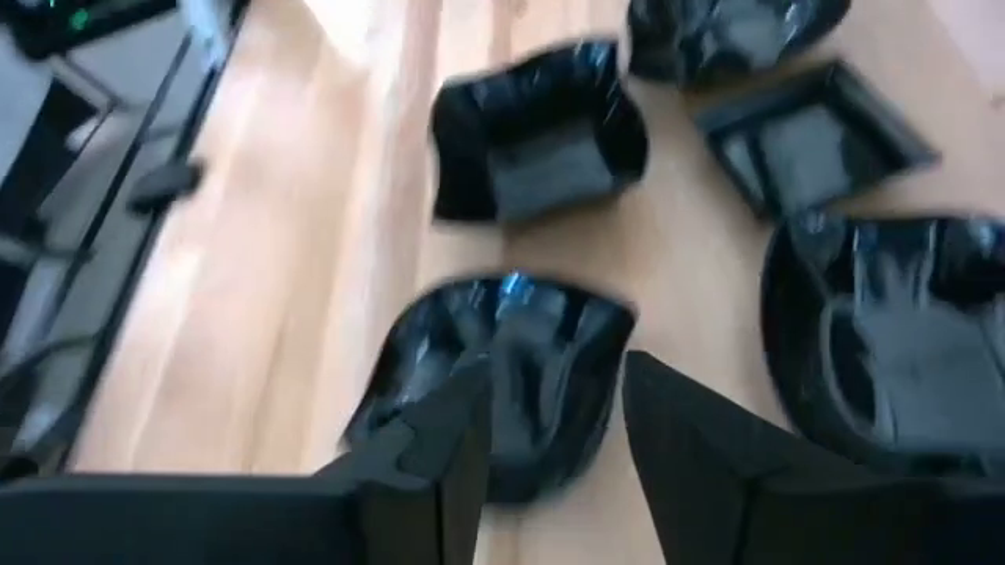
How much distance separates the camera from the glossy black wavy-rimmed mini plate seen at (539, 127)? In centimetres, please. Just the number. 22.4
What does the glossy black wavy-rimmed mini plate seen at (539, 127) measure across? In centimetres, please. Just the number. 8.7
